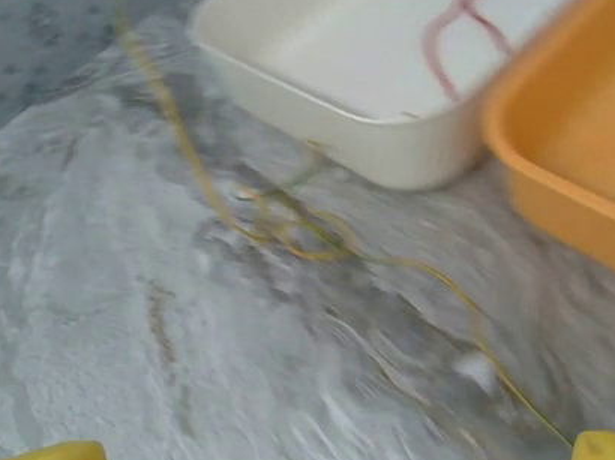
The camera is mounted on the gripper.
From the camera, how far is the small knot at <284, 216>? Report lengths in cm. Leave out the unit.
41.7
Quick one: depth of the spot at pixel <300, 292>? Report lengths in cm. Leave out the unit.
37.2
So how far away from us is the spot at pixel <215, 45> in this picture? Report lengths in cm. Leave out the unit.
47.4
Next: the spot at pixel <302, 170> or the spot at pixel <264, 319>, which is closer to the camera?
spot at pixel <264, 319>
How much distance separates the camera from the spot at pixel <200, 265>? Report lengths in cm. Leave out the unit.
41.1
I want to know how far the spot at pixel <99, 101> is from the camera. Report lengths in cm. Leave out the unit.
58.0
